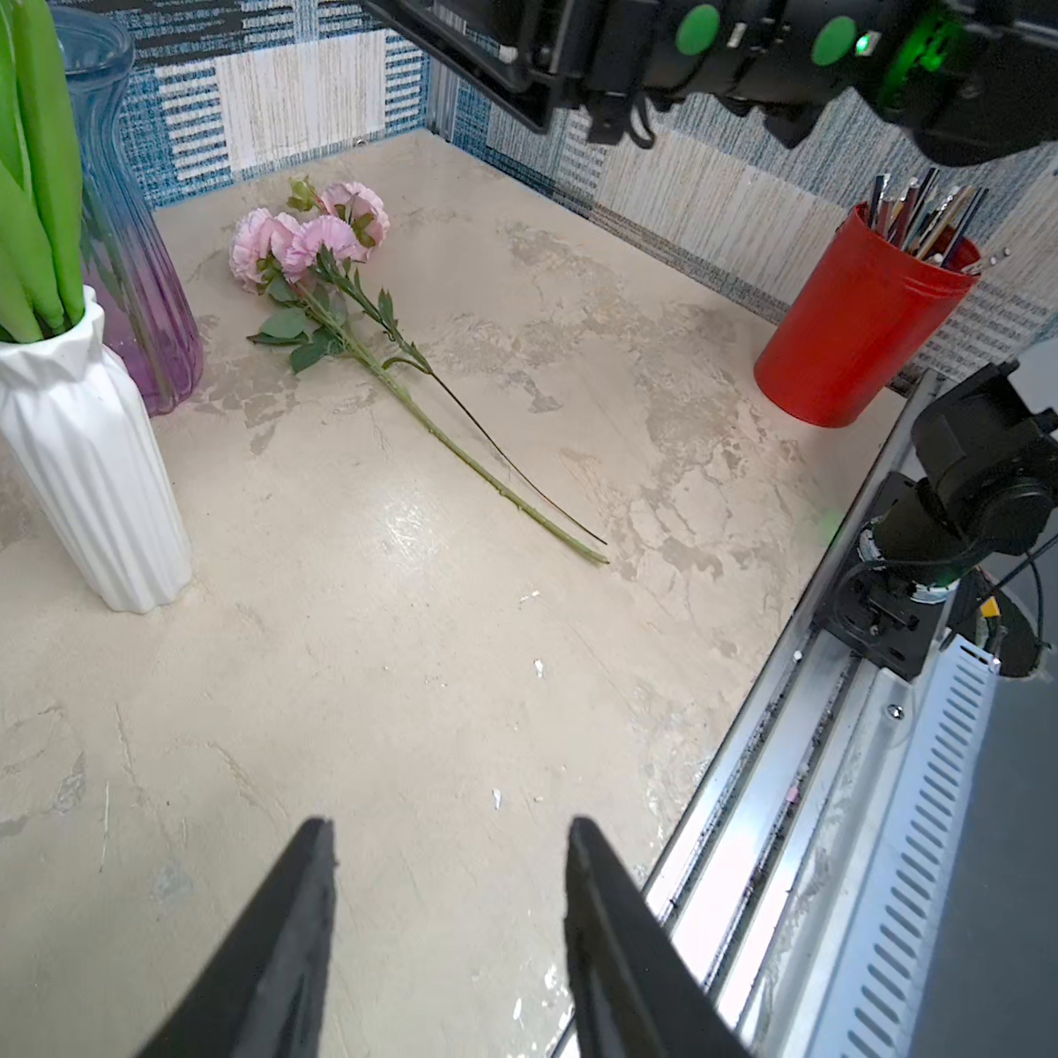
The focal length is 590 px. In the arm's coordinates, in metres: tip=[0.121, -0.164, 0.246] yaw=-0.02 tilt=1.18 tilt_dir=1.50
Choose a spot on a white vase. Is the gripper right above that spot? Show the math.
White vase: at (62, 394)
Spot straight below the gripper: (394, 984)
Gap right in the picture ~ -0.156 m
Gap up in the picture ~ 0.174 m
Picture right, in the arm's axes = (cos(yaw), sin(yaw)) = (cos(-0.02), sin(-0.02)) = (1.000, -0.020)
Picture up, in the arm's axes = (-sin(yaw), cos(yaw)) = (0.020, 1.000)
Move = gap right * picture right + gap up * picture up = -0.156 * (1.000, -0.020) + 0.174 * (0.020, 1.000) = (-0.153, 0.177) m
Target = tip + move = (0.121, -0.164) + (-0.153, 0.177) = (-0.032, 0.013) m
Length of the move = sqrt((-0.153)**2 + 0.177**2) = 0.234 m
Lined up (within 0.02 m)? 0.234 >= 0.02, so no
